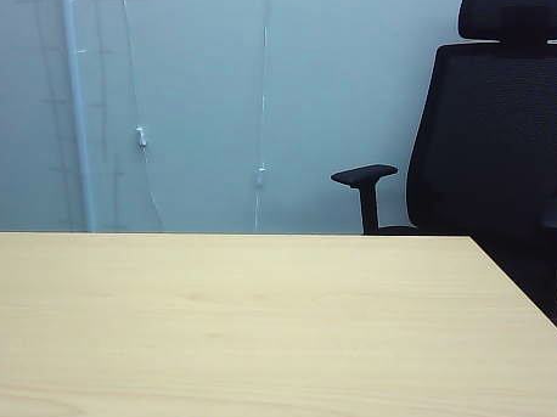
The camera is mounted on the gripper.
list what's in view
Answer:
table, black office chair, wall or blind, hanging cords
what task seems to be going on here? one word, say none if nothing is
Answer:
None
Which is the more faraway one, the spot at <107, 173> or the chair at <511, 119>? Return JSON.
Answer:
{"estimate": "spot at <107, 173>"}
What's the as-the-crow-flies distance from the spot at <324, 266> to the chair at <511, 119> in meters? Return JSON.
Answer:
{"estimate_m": 1.08}
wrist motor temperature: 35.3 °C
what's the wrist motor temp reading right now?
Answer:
35.3 °C
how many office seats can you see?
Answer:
There is one.
